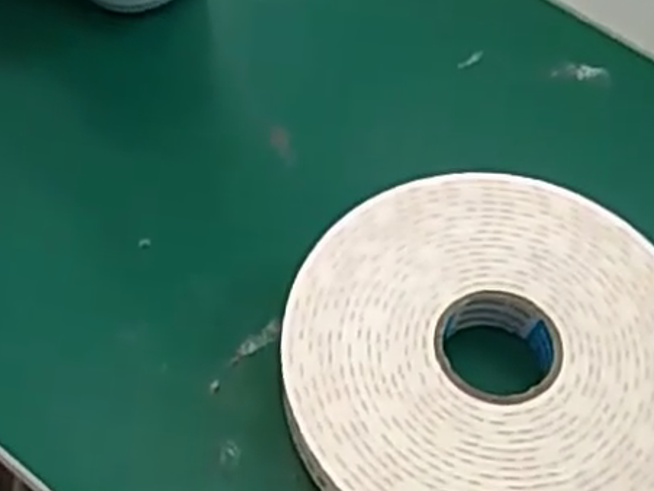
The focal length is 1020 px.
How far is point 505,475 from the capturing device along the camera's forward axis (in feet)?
1.035

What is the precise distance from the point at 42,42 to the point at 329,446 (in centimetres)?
22.7

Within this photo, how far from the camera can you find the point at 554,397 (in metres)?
0.331

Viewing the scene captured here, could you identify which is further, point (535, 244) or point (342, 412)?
point (535, 244)

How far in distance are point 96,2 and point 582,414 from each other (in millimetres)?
269

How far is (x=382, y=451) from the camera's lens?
0.318m

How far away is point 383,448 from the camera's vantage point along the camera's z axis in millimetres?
319

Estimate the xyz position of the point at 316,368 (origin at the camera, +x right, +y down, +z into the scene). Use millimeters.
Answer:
(-3, 41, 334)

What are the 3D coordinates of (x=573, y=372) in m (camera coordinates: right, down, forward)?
(0.082, 0.043, 0.336)

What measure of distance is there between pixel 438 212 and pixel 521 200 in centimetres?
3.1

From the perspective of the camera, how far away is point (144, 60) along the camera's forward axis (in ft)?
1.462

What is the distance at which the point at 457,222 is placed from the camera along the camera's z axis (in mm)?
368

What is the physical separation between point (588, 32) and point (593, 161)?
0.209 feet

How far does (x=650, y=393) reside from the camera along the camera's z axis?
333mm

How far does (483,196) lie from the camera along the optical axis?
374mm

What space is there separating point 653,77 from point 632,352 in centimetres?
14.9

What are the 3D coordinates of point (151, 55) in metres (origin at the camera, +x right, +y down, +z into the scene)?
(-0.075, -0.081, 0.448)

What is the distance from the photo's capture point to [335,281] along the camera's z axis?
1.153 ft
